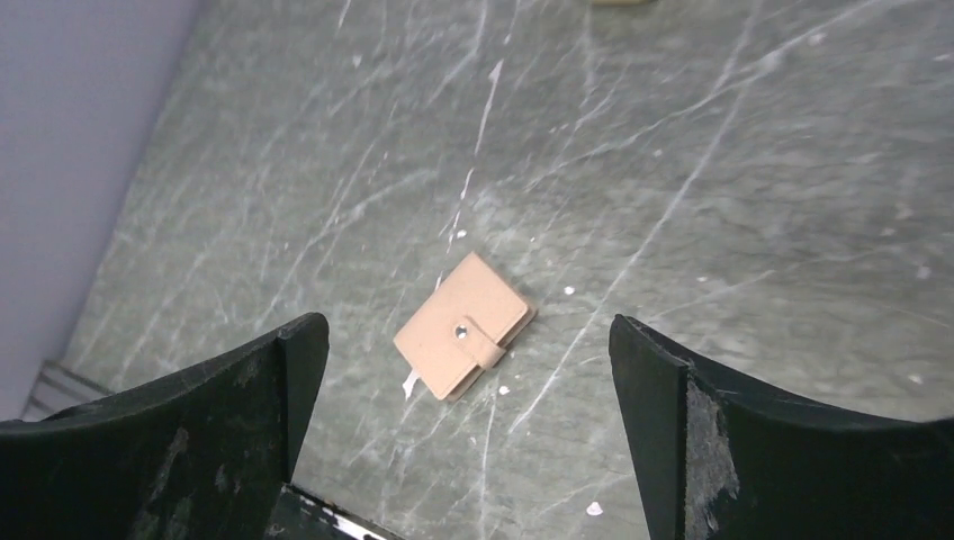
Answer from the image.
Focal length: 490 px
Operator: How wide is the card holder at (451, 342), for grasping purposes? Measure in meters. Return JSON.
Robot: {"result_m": 0.10}
